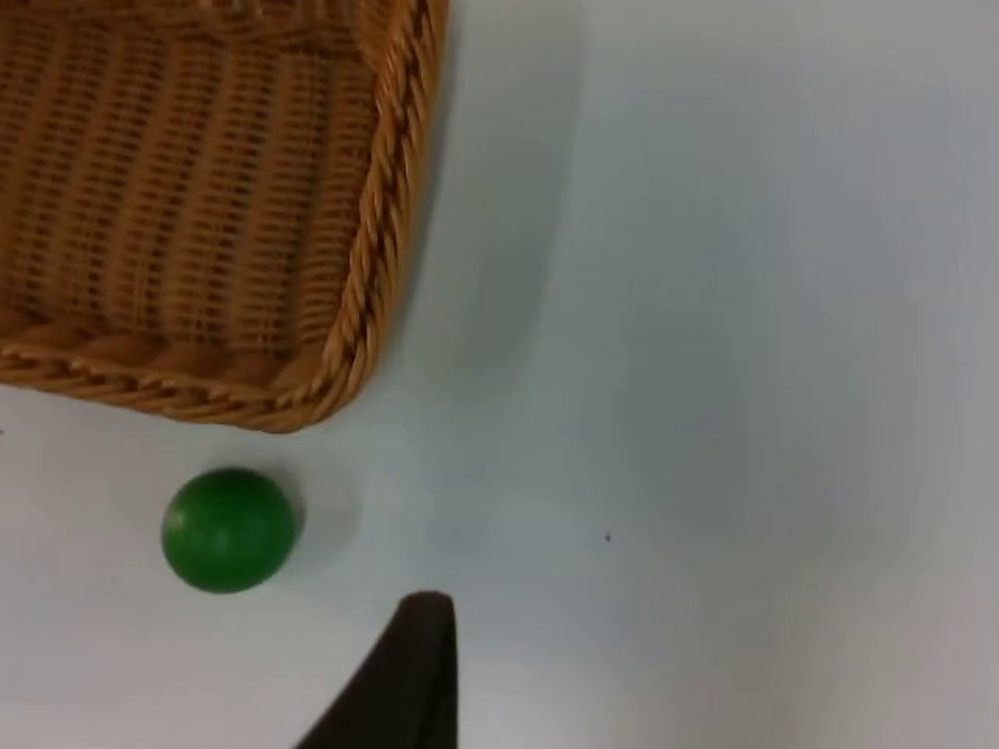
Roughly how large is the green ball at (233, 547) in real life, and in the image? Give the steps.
Real span ≈ 4.2 cm
Opposite edges: (209, 474), (247, 588)
Apparent span = √((247 − 209)² + (588 − 474)²) = 120 px
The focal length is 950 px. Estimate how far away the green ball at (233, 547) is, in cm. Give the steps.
Depth = focal length × real span / apparent span = 950 × 4.2 / 120 = 33.2 cm
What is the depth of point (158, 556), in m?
0.355
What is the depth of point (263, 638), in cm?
34.6
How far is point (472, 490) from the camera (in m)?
0.354
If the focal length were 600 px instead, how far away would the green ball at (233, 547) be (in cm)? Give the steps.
Depth = focal length × real span / apparent span = 600 × 4.2 / 120 = 21.0 cm
